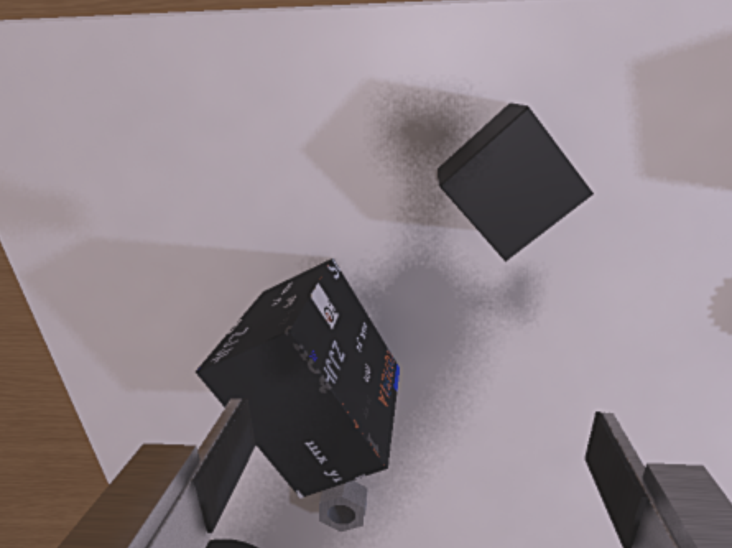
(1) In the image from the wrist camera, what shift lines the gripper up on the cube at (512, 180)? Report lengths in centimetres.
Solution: right: 4.3 and up: 5.9
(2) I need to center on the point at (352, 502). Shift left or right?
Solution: left
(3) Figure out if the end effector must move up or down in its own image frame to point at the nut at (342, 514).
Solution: down
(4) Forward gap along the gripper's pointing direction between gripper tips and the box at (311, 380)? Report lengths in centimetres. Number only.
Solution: 6.9
